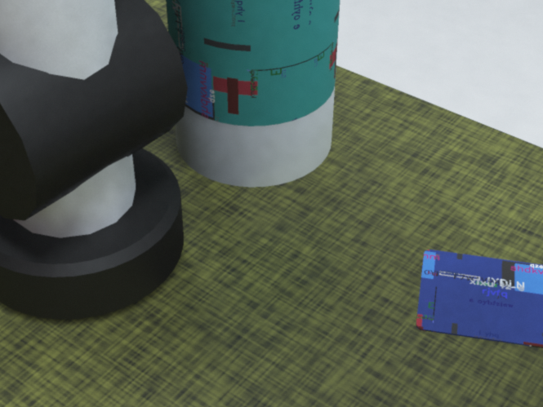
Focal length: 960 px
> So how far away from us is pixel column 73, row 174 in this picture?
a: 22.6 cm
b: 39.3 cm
b: 39.3 cm
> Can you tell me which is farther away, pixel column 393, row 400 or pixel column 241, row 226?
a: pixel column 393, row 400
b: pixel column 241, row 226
b: pixel column 241, row 226
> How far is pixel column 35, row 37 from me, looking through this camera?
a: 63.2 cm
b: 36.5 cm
b: 36.5 cm
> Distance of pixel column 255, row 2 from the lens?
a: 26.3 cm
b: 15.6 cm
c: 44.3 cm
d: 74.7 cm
c: 44.3 cm
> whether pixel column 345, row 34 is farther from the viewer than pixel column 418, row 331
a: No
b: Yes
b: Yes
